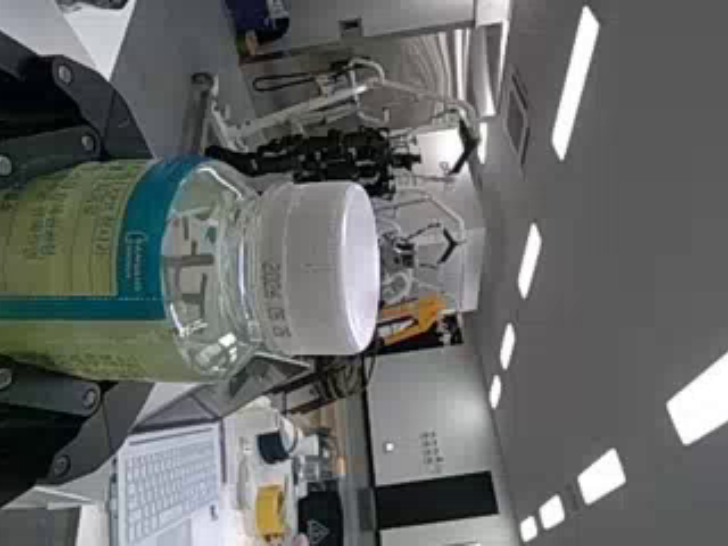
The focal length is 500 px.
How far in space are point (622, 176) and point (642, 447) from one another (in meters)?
1.833

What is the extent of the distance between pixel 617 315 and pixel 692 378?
0.812m

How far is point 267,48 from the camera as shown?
467.8 cm

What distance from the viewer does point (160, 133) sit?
266.6 centimetres

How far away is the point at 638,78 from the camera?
2789 millimetres

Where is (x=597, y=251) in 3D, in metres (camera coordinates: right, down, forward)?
(1.729, -0.160, 3.596)

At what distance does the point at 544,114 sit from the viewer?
4208mm

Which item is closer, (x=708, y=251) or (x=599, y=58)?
(x=708, y=251)

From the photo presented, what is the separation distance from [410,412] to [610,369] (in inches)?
209.08

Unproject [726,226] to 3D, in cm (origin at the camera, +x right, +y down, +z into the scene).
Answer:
(169.4, -21.8, 223.2)

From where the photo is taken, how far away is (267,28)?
4345 mm

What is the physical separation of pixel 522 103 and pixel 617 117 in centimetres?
176.5

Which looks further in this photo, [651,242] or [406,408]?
[406,408]

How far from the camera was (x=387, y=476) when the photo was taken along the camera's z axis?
8.270 meters

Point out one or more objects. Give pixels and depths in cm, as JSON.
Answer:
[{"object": "laptop", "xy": [171, 483], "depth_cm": 82.0}]

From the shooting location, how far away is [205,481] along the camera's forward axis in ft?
3.125

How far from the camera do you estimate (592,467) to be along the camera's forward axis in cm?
415.5

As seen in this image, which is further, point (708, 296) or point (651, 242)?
point (651, 242)
